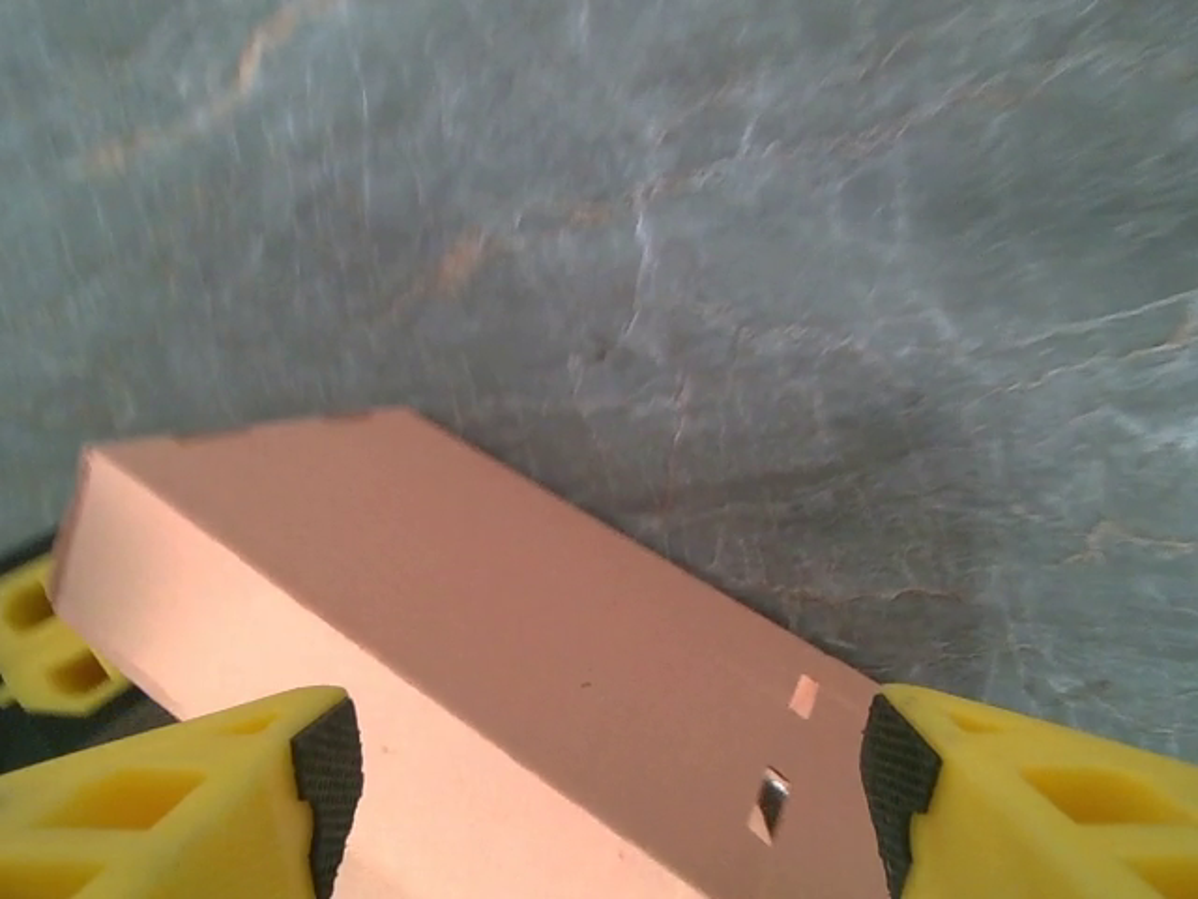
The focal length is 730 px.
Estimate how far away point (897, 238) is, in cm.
18.9
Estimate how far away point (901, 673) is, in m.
0.193
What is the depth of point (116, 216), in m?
0.283
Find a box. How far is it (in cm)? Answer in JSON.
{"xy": [588, 729], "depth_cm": 12.6}
